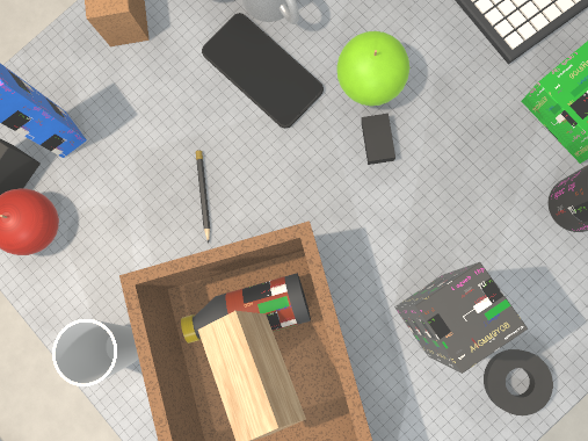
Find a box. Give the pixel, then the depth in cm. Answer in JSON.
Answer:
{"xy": [14, 102], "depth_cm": 60.0}

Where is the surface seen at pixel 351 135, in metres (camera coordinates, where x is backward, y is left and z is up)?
(-0.730, -0.071, 0.104)

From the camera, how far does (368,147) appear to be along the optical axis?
70.9cm

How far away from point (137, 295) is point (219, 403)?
0.591 feet

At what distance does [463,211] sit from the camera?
70.7 centimetres

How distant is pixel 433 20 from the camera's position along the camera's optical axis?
0.745 meters

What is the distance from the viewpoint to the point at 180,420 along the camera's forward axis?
2.022ft

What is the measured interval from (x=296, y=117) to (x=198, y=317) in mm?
266

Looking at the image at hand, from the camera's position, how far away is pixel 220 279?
71.2cm

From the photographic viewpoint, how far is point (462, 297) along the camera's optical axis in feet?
1.666

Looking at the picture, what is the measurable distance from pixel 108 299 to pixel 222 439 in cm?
21.4

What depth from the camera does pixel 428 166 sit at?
0.718m

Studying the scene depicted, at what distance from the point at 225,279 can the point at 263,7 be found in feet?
1.081

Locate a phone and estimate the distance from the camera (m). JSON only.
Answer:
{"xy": [262, 70], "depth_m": 0.742}

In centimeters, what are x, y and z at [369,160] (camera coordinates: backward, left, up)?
(-70.7, -8.9, 7.1)

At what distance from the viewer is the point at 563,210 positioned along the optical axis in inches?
25.90
